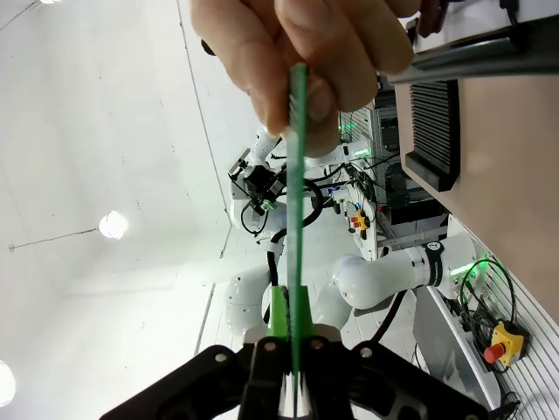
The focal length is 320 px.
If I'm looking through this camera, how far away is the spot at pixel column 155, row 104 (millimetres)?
The depth is 4433 mm.
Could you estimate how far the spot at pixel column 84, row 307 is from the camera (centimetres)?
Depth: 377.7 cm.
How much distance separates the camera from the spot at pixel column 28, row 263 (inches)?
It's 143.8 in away.
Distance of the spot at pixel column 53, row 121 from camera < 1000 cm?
Yes
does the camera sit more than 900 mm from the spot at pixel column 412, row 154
No
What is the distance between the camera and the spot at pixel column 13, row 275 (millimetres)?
Estimated at 3331 mm.
